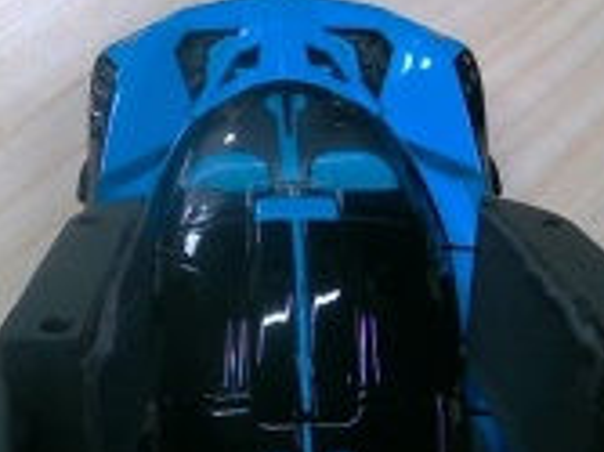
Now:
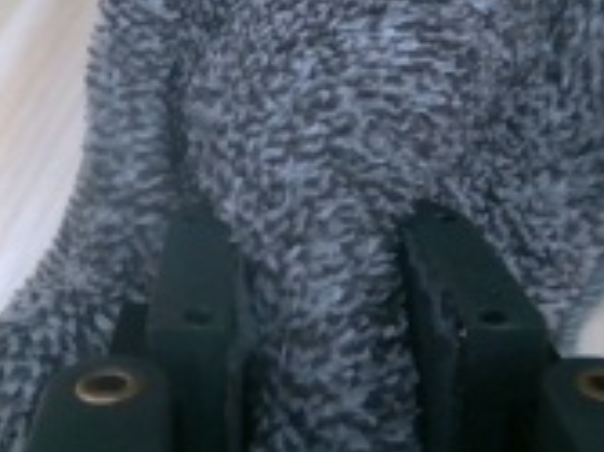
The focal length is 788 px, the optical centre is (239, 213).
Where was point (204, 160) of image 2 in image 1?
moved
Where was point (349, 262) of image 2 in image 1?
moved
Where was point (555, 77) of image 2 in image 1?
out of view
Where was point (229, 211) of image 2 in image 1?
moved
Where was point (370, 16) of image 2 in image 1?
out of view
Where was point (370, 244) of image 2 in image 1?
moved
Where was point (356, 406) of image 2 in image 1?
moved
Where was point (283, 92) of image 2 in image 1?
out of view
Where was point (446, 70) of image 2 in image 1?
out of view
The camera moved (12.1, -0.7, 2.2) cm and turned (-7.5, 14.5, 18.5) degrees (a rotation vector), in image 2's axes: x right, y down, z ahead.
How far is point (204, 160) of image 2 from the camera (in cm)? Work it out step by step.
Same point in image 1: it moved, so can't triangulate
Depth ~ 9.4 cm
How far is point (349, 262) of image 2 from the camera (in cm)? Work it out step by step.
Same point in image 1: it moved, so can't triangulate
Depth ~ 8.7 cm
